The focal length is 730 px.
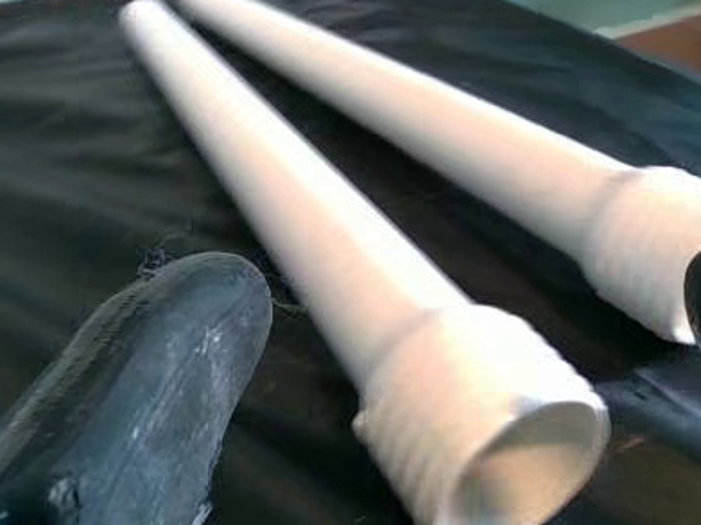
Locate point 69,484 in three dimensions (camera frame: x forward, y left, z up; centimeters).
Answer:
(6.0, 2.1, -1.7)

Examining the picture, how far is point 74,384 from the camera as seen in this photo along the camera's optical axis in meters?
0.067

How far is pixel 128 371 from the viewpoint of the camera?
2.70 inches

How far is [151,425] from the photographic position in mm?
69

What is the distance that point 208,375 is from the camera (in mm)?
82

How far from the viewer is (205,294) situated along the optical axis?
0.084m

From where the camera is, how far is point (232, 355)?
89 millimetres

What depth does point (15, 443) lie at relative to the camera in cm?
6.2

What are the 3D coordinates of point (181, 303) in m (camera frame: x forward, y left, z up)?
(0.079, 0.018, -0.004)

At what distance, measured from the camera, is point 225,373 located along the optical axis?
8.7cm

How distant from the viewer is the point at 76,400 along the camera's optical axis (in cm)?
6.5
